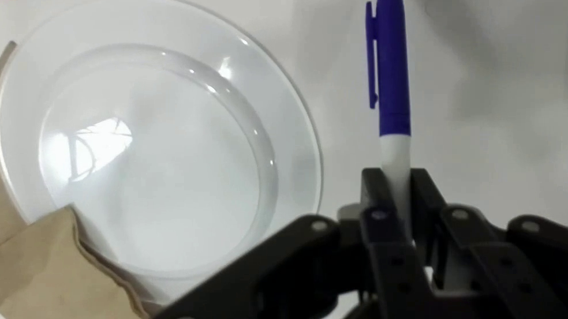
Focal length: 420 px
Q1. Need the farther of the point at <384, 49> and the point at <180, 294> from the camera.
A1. point at <180, 294>

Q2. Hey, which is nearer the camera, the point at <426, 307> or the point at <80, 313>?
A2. point at <426, 307>

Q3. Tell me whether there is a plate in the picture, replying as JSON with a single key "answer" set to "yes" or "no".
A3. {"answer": "yes"}

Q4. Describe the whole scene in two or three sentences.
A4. A black gripper holds a pen with a white barrel and a blue-purple top above a white surface. To the left is a shiny round plate, with light reflecting off it. A piece of tan material with a dark edge lies at the lower left, overlapping the plate's rim.

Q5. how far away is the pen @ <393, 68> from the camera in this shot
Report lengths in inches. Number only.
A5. 6

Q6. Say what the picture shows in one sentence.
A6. The picture shows a black gripper holding a blue-purple and white pen beside a shiny round plate on a white surface.

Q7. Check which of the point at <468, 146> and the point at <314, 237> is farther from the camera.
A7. point at <468, 146>

